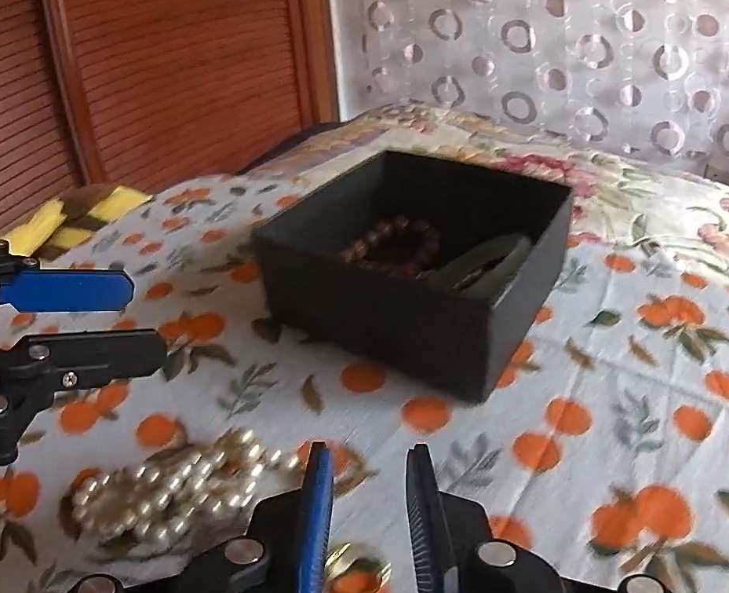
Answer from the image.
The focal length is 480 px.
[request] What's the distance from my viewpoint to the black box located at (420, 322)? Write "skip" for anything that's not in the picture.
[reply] 19.5 centimetres
